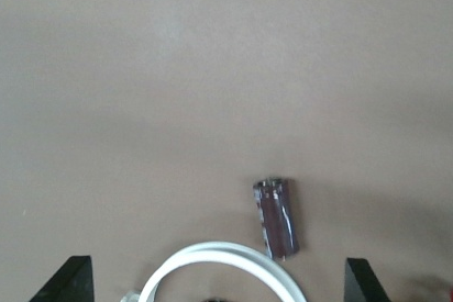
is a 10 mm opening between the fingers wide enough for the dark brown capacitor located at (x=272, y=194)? no
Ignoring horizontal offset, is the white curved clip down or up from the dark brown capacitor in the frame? down
